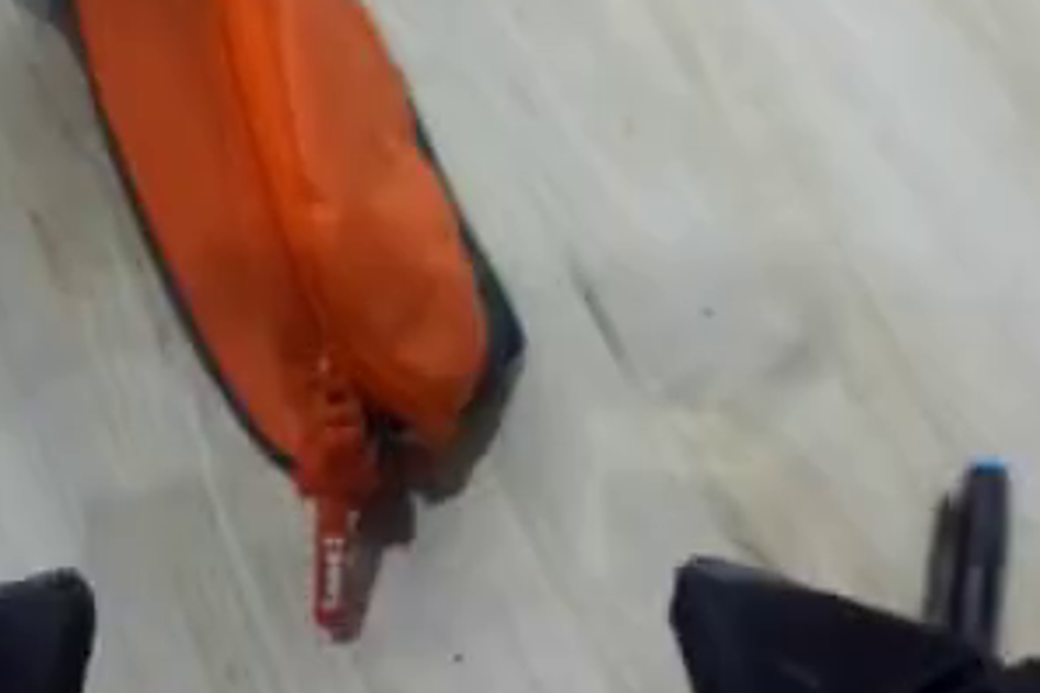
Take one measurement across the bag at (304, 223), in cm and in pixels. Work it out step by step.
Actual span ≈ 7.6 cm
Opposite edges: (168, 280), (437, 168)
Span in pixels = √((437 − 168)² + (280 − 168)²) = 291 px
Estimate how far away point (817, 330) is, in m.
0.342
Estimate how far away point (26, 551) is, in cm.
34.8
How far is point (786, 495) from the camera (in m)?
0.329
